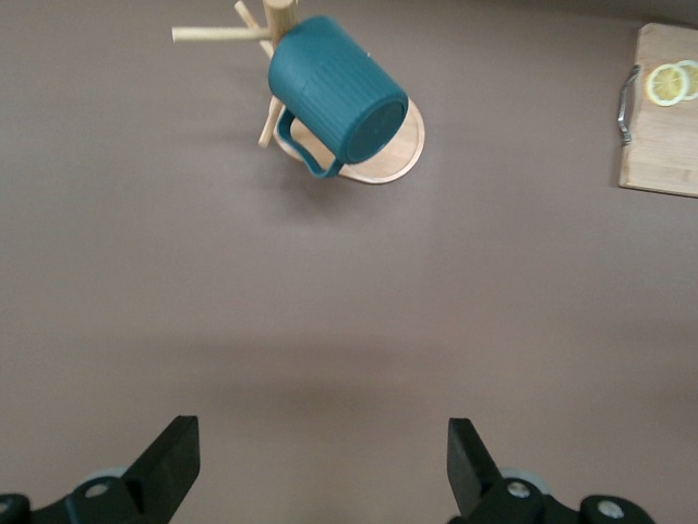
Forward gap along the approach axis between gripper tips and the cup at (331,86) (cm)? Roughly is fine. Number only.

18

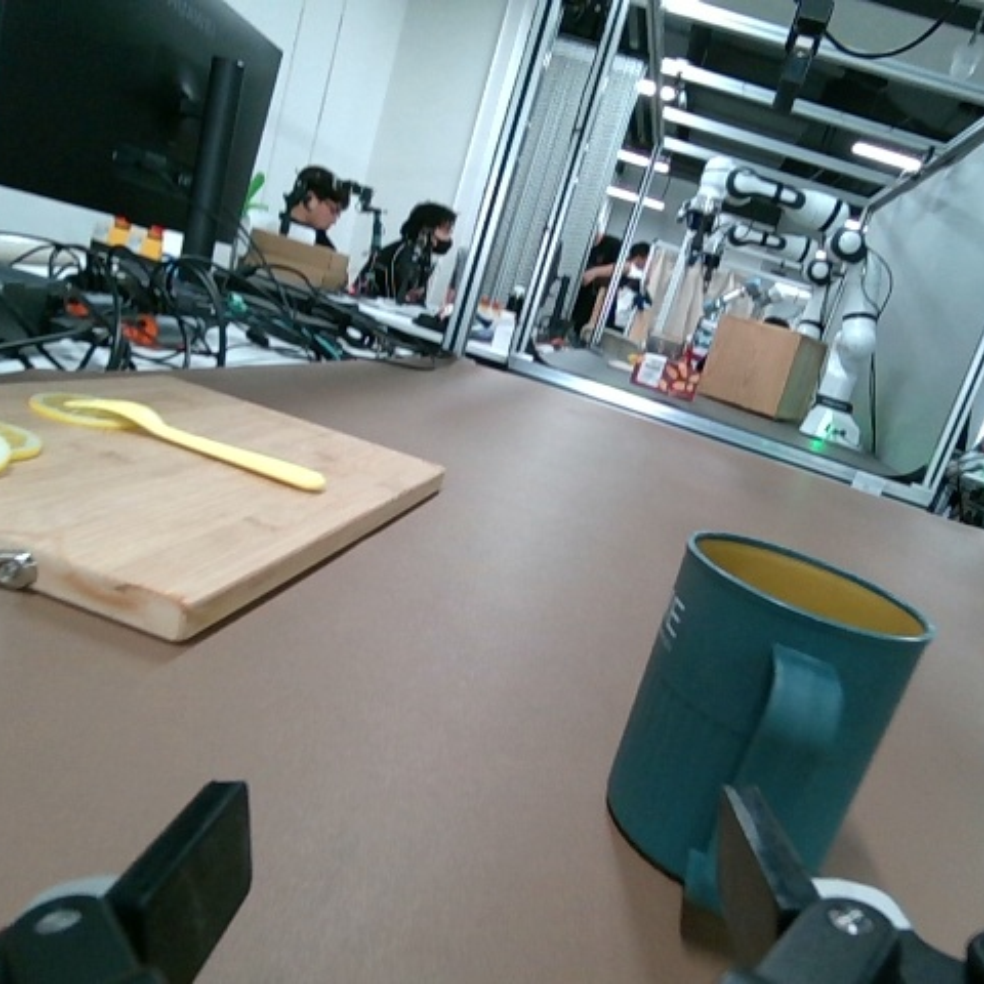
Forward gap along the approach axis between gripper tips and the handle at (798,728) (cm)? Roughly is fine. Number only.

4

